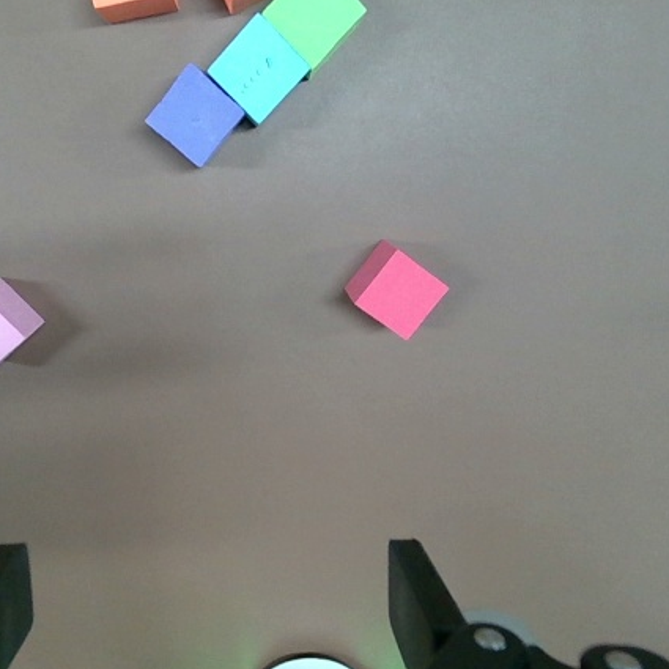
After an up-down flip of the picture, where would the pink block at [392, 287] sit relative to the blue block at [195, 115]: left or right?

right

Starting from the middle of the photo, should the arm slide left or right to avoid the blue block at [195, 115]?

right

